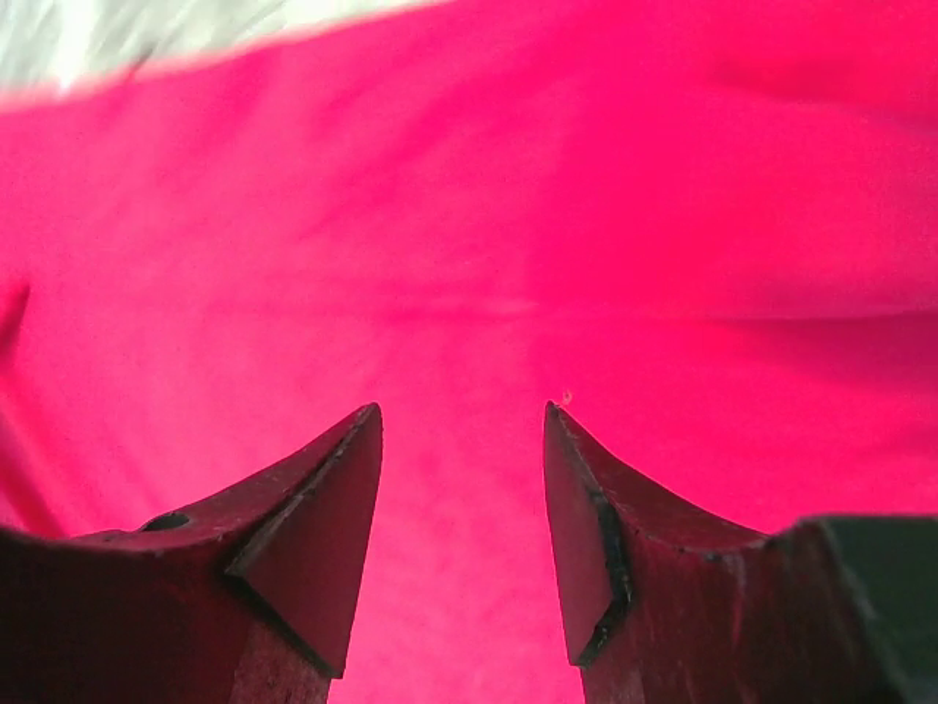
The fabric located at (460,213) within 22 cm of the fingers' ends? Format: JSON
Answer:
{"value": true}
